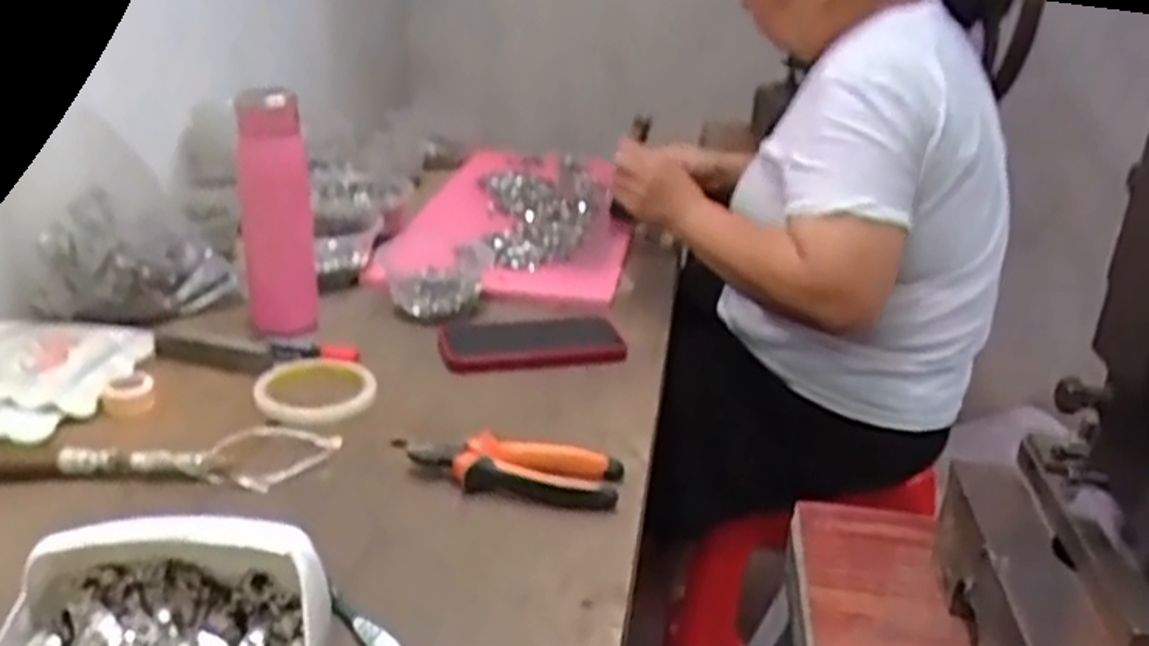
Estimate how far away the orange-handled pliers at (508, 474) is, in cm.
70.8
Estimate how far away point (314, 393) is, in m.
0.81
